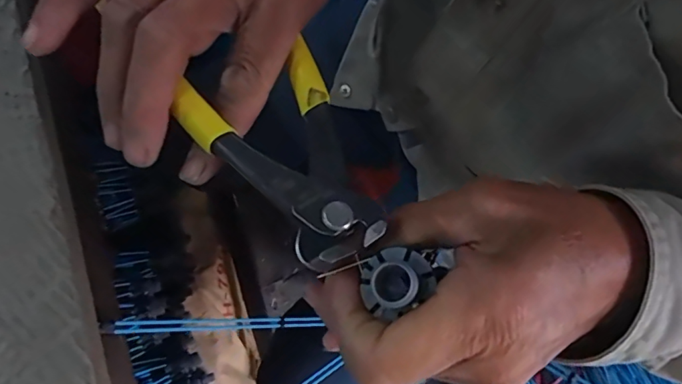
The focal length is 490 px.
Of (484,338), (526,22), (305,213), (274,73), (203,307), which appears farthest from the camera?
(203,307)

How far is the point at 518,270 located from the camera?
14.7 cm

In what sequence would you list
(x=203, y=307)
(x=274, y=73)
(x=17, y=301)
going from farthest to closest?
(x=203, y=307) → (x=17, y=301) → (x=274, y=73)

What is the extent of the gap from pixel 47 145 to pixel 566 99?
10.60 inches

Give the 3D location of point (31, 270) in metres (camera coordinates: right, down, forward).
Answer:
(-0.161, 0.041, 0.255)

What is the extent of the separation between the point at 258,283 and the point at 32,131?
735 millimetres

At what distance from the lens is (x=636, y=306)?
0.16m

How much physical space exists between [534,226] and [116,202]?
63.8 centimetres

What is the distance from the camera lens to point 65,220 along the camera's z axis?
259 mm

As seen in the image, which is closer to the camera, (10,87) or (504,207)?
(504,207)

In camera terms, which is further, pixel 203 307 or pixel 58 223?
pixel 203 307

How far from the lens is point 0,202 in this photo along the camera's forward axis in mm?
262

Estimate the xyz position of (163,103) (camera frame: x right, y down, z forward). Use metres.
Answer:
(-0.062, -0.031, 0.172)

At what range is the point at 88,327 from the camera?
9.81 inches

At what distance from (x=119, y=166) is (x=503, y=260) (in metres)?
0.65

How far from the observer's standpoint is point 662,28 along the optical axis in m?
0.17

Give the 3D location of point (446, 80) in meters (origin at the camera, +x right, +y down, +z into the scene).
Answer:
(0.061, -0.065, 0.282)

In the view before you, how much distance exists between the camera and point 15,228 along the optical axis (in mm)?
260

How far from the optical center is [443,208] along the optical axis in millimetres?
175

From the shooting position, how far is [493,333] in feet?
0.46

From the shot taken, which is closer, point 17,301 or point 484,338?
point 484,338

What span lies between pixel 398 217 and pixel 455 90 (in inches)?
5.21

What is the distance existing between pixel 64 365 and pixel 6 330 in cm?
3.6
